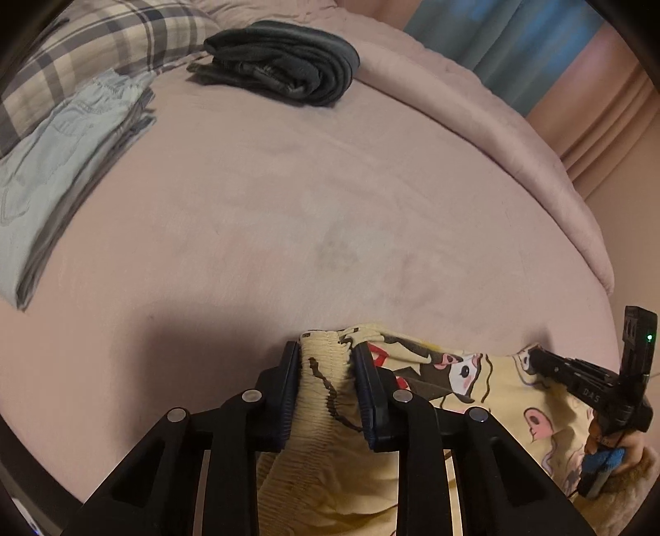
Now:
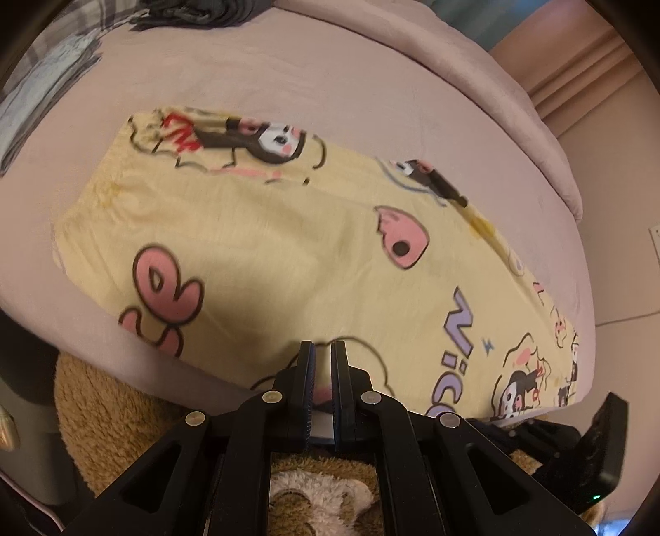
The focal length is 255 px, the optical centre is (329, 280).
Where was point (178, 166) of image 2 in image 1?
hidden
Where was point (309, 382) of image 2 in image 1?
on the gripper
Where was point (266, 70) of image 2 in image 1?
[405, 210]
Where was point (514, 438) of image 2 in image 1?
moved
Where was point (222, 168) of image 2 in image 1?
hidden
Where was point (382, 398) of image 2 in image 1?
on the gripper
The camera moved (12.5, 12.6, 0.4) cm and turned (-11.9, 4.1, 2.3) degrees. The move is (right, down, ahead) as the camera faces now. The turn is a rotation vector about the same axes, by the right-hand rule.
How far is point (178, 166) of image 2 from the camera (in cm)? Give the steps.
Same point in image 1: hidden, so can't triangulate
Depth ≈ 12.7 cm
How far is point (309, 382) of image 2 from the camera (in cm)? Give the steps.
Same point in image 1: it moves with the camera, so can't triangulate
Depth ≈ 8.7 cm
